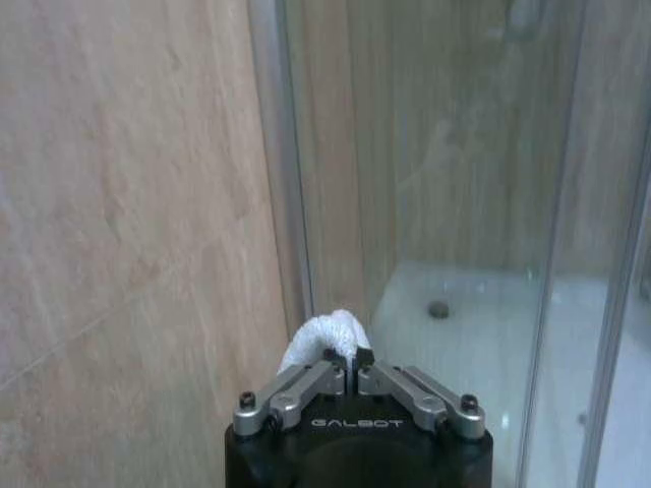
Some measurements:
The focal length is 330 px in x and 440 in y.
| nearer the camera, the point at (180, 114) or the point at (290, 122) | point at (180, 114) |
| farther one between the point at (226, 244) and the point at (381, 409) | point at (226, 244) |
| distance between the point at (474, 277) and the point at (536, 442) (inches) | 8 |
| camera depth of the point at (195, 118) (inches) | 14 |
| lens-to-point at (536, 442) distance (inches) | 18 |
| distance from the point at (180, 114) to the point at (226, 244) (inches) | 5 |
